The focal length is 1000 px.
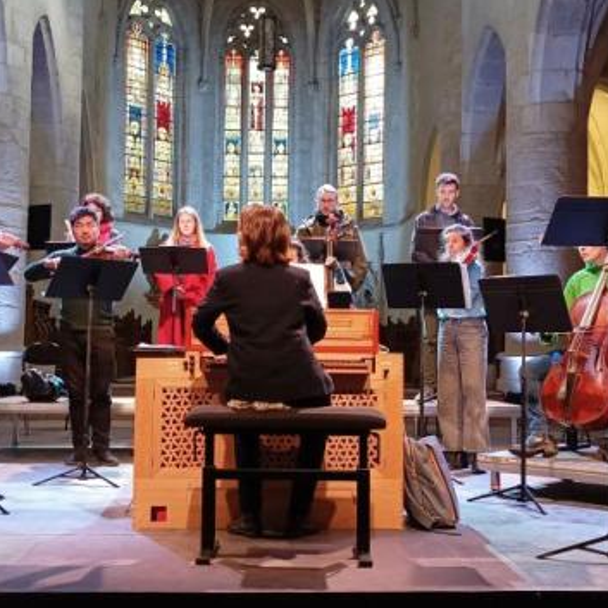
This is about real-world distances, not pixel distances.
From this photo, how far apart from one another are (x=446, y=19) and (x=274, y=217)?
15122 mm

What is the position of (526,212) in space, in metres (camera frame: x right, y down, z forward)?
(2.97, -1.22, 13.34)

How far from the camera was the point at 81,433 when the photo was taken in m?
6.96

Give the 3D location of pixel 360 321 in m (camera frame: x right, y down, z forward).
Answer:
(0.31, 0.09, 5.46)

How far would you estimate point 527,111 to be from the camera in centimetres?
1356

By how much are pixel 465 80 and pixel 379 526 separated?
13.1 m

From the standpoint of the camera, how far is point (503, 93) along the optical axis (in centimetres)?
1713

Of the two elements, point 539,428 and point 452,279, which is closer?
point 452,279

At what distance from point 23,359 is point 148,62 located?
48.3 feet

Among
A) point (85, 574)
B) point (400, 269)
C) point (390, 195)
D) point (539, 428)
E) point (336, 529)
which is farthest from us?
point (390, 195)

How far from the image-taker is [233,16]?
27.1 meters

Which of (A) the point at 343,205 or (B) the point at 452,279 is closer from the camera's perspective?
(B) the point at 452,279

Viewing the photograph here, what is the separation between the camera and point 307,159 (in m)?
26.7

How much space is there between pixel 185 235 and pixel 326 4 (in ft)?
69.1

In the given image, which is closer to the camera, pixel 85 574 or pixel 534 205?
pixel 85 574

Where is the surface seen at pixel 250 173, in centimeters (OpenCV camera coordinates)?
(-144, -352, 2673)

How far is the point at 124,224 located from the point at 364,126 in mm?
6664

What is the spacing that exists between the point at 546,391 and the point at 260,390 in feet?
7.74

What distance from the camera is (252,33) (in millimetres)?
27033

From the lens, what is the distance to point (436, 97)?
19873 mm

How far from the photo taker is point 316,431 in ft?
14.4

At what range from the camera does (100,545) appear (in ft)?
15.4

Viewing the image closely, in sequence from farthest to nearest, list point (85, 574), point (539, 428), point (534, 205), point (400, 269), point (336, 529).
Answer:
point (534, 205), point (539, 428), point (400, 269), point (336, 529), point (85, 574)
